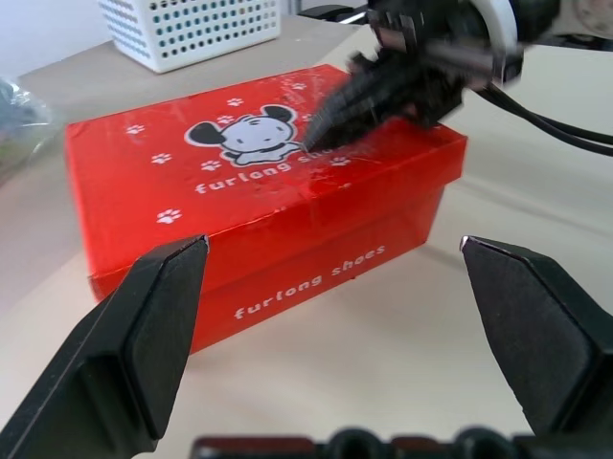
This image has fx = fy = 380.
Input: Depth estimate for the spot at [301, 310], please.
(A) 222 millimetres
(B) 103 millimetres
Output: A
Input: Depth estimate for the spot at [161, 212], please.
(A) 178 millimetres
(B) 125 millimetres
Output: A
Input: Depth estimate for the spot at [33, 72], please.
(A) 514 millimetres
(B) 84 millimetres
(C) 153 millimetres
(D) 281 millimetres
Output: A
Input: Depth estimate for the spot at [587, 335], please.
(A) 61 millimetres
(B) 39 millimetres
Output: A
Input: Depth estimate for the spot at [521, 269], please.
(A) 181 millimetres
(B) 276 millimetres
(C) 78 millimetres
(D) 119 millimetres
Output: C
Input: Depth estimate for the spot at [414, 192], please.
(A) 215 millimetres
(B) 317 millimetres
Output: A
